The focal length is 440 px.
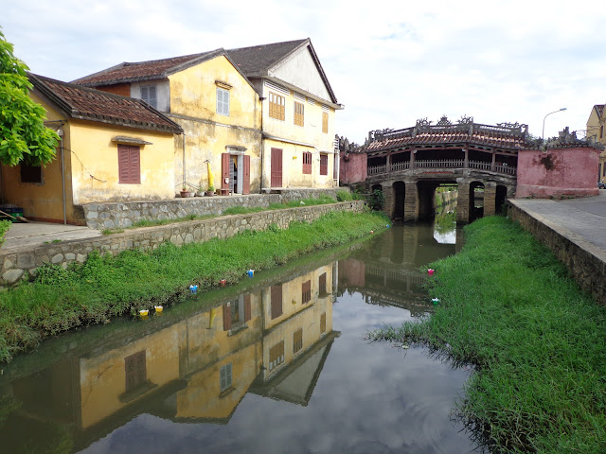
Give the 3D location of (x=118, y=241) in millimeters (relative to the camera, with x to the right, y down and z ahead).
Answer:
(-3778, 301, 9055)

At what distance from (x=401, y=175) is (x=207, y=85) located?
13.8 metres

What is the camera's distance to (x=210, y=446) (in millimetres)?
4578

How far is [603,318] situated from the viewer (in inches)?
221

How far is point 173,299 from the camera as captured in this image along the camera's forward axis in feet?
28.9

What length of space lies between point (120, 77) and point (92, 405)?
1220cm

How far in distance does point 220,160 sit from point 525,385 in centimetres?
1272

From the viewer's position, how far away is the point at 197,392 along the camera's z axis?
587 centimetres

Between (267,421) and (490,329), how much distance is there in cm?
356

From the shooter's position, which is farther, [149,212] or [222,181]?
[222,181]

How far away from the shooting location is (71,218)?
402 inches

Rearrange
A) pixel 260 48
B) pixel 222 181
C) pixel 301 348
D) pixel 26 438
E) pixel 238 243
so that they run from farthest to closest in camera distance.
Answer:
pixel 260 48 > pixel 222 181 > pixel 238 243 > pixel 301 348 > pixel 26 438

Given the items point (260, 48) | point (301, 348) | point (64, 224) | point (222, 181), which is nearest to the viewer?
point (301, 348)

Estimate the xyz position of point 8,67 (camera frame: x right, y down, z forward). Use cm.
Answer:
(-481, -260, 720)

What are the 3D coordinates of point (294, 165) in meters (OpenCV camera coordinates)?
(-0.42, -2.83, 20.47)

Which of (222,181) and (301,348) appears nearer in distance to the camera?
(301,348)

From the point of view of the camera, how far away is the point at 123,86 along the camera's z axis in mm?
14461

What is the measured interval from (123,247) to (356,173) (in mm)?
19822

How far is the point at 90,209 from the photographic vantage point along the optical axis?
10.0 meters

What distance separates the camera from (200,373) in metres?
6.42

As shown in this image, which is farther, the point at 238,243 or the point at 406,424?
the point at 238,243

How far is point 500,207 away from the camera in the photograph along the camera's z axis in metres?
25.7

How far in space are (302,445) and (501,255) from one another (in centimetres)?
797
